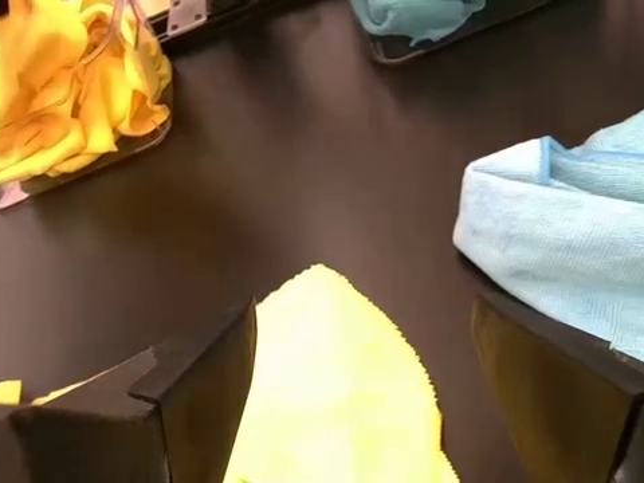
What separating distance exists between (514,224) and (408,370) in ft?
0.326

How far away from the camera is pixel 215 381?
78 millimetres

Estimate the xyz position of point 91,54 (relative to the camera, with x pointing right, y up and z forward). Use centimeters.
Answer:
(-20.7, 16.8, 39.1)

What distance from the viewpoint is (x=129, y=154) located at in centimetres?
44.0

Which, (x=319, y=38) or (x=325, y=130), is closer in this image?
(x=325, y=130)

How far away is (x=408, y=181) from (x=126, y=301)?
0.776 ft

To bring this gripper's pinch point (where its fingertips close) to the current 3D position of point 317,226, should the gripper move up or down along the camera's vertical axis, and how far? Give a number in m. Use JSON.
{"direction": "up", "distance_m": 0.032}

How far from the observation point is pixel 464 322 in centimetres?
25.1

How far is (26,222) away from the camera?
44.0 cm

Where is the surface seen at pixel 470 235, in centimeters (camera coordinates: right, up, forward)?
(8.7, 0.3, 25.3)

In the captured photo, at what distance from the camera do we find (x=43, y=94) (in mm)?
384

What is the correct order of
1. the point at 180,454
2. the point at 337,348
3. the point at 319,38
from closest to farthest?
the point at 180,454 < the point at 337,348 < the point at 319,38

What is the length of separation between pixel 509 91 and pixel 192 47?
1.187ft

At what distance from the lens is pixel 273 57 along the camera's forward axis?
0.451 m

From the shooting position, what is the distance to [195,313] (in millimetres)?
316

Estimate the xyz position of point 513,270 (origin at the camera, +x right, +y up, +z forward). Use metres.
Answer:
(0.106, -0.016, 0.239)

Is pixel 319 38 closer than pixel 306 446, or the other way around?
pixel 306 446

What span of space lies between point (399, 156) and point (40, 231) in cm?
35.0

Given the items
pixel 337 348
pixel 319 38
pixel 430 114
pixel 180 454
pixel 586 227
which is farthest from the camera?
pixel 319 38

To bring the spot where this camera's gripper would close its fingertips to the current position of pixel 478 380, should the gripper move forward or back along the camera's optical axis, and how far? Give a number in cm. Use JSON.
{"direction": "forward", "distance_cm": 12.4}

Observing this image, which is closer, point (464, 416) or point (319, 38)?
point (464, 416)

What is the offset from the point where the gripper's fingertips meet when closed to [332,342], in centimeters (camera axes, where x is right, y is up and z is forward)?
(-0.6, -3.8, 14.1)

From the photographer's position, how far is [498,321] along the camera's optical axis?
0.300 ft

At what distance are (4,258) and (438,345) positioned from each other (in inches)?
16.33

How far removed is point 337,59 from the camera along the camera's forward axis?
1.364 feet

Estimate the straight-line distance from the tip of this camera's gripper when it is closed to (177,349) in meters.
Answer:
0.050

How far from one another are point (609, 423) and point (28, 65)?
44.7 cm
